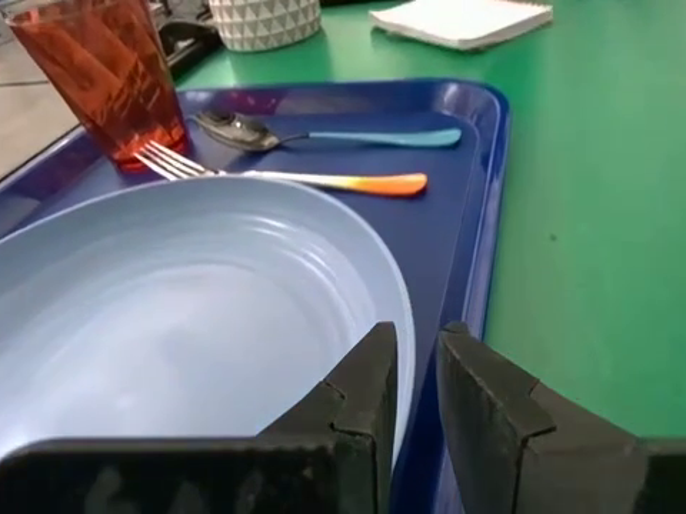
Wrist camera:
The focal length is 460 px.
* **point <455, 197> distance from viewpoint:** 29.7 centimetres
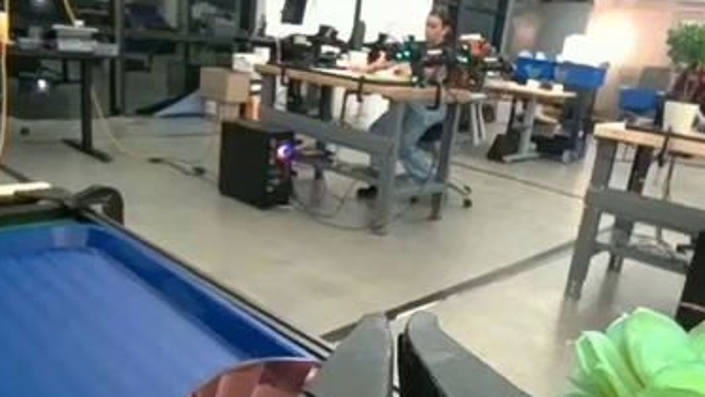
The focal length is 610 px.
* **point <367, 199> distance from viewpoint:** 411.2 centimetres
